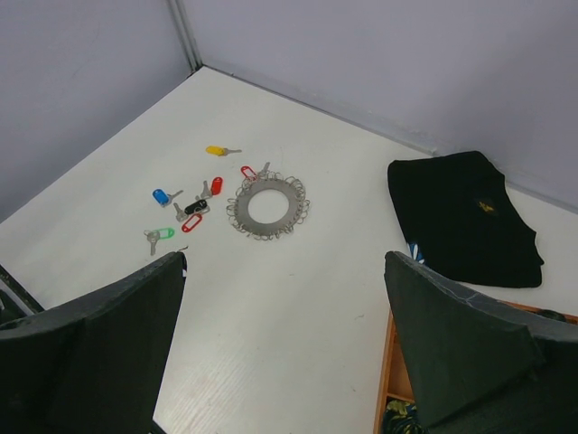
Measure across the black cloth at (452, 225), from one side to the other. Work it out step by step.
Physical span ~ 21.3 cm
Edges: (403, 231), (520, 217)
Span in the image = sqrt((520 - 403)**2 + (231 - 217)**2) = 118 px
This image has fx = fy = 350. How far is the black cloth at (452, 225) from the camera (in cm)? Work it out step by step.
Depth = focal length * physical span / span in the image = 350 * 21.3 / 118 = 63.2 cm
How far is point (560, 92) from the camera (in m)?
0.547
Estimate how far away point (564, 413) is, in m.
0.058
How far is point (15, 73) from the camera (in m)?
0.707
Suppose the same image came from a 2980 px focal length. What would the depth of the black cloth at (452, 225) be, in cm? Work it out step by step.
Depth = focal length * physical span / span in the image = 2980 * 21.3 / 118 = 537.9 cm
